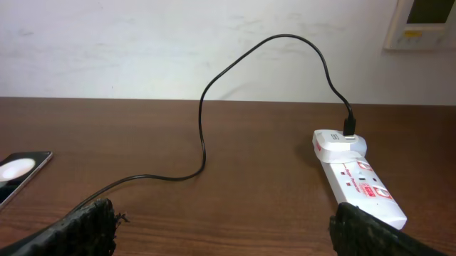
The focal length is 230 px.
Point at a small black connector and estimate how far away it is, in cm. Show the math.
Position in the image: (350, 121)
Edge pixels: (348, 135), (350, 116)
Span in pixels = sqrt((350 - 348)^2 + (135 - 116)^2) = 19 px
Real span ≈ 3.0 cm
Distance from the camera = focal length * real span / span in pixels = 230 * 3.0 / 19 = 36.3 cm
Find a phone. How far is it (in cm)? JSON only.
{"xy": [23, 163], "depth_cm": 38.5}
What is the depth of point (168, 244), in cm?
26.5
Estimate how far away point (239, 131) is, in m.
0.49
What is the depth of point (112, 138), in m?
0.47
